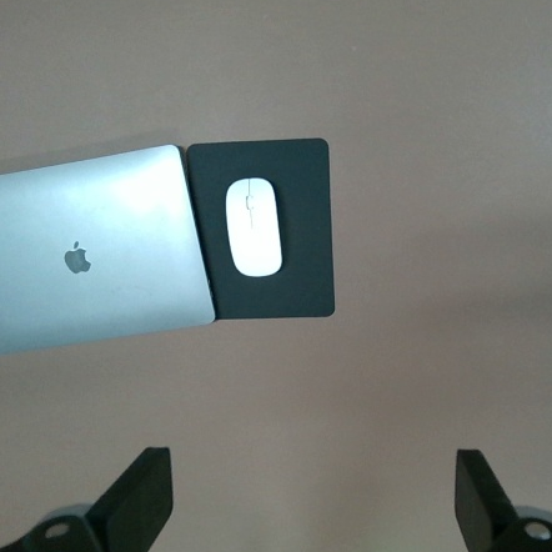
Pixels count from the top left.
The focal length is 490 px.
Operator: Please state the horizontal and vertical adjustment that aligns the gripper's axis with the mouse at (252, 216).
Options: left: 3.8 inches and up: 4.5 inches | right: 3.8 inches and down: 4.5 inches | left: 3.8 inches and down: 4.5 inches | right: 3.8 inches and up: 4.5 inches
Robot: left: 3.8 inches and up: 4.5 inches
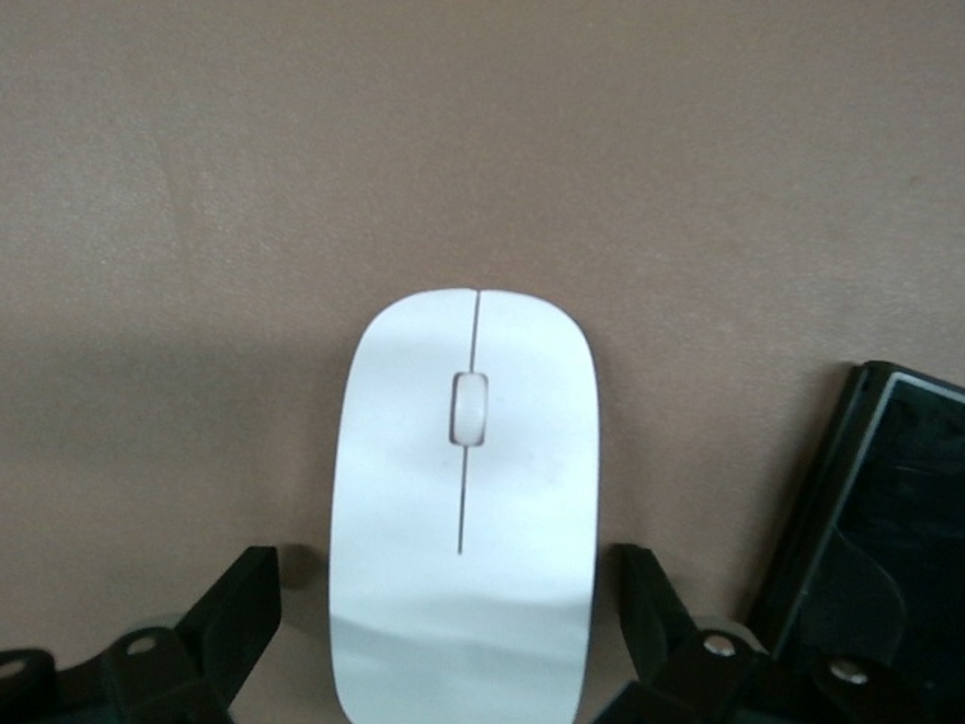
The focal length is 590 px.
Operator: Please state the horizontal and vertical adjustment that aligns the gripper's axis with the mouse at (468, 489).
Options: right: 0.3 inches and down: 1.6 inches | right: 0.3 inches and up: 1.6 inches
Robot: right: 0.3 inches and up: 1.6 inches
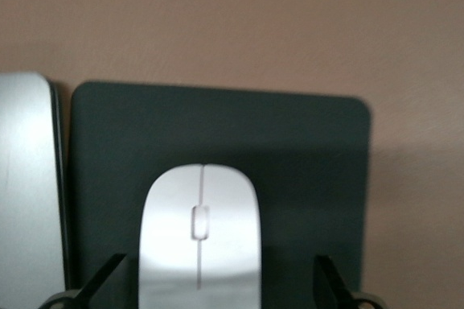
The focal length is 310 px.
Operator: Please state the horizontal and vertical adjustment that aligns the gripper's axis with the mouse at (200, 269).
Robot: left: 0.3 inches and up: 0.5 inches
